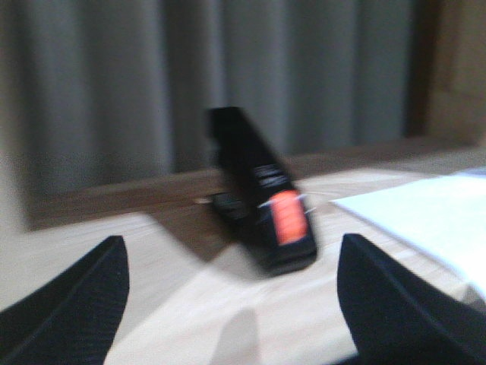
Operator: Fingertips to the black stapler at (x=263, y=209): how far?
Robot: Around 121 mm to the black stapler at (x=263, y=209).
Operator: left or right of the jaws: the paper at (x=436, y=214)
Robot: Pretty sure it's right.
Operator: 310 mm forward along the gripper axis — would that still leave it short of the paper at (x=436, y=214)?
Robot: no
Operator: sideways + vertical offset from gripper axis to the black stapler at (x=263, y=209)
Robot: Move the gripper 21 mm to the right and 43 mm down.
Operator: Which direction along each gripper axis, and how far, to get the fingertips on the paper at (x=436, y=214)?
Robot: The fingertips will meet the paper at (x=436, y=214) after a gripper-frame move of 175 mm to the right, 86 mm down and 179 mm forward.
